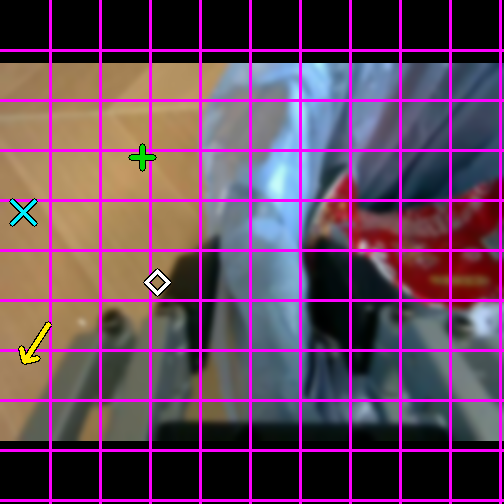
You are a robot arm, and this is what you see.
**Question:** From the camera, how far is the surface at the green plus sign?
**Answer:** 39.3 centimetres

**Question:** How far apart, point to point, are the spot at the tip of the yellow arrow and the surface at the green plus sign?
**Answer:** 25.8 centimetres

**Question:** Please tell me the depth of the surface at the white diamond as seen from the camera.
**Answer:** 34.8 centimetres

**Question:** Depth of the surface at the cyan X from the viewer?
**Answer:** 37.5 centimetres

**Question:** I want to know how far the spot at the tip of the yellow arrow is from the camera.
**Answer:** 32.7 centimetres

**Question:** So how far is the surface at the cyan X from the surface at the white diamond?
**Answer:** 22.4 centimetres

